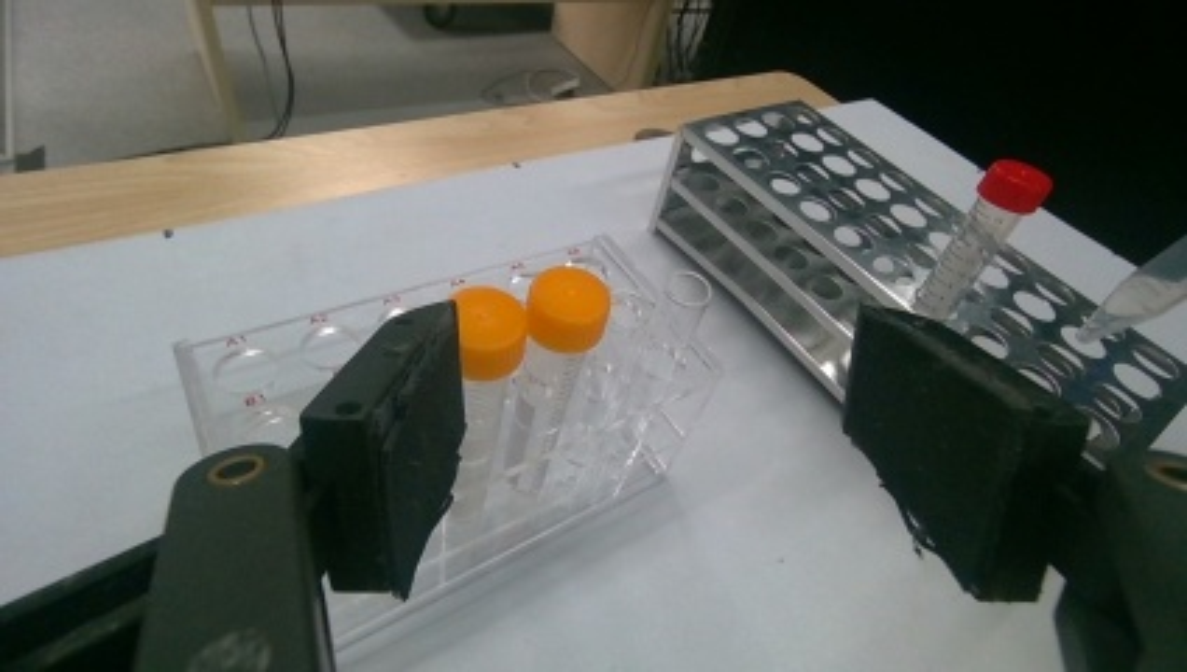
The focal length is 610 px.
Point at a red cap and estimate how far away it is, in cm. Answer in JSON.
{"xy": [1014, 186], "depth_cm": 21.4}
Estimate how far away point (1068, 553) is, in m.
0.066
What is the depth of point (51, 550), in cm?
20.0
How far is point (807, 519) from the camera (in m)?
0.261
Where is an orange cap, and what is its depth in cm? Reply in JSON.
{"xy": [491, 317], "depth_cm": 14.0}
